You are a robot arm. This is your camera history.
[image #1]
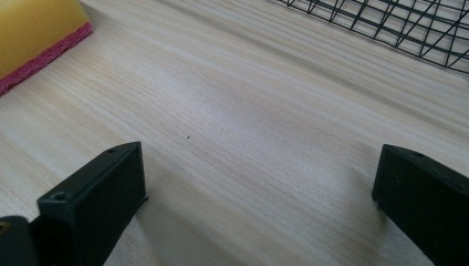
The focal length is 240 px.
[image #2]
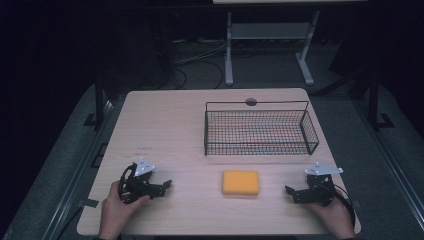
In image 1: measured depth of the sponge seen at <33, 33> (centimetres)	11.7
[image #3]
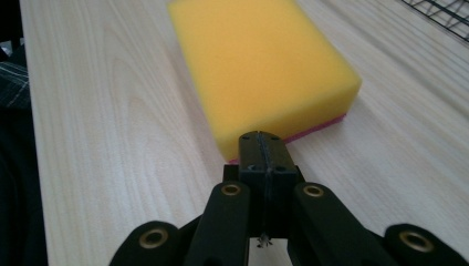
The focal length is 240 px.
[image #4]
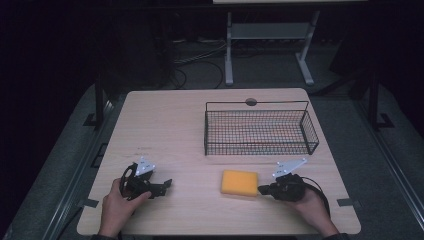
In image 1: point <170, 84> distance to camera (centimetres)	12.3
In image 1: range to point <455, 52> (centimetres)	13.2
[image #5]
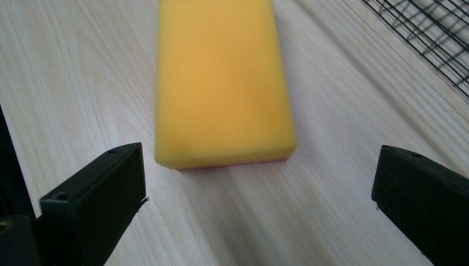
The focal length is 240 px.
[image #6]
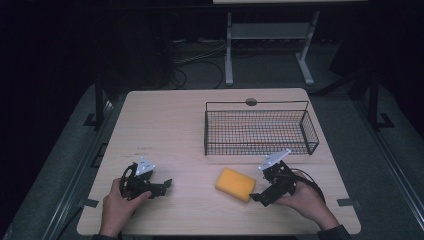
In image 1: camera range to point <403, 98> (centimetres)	11.9
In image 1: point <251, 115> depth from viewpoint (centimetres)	11.4
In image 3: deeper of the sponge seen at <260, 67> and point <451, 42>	point <451, 42>
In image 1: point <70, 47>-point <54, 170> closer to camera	point <54, 170>
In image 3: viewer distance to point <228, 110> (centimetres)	10.8
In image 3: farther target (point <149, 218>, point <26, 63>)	point <26, 63>
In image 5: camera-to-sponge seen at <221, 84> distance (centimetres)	12.5
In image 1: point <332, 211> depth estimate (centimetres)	9.5
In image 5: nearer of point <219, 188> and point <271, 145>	point <271, 145>
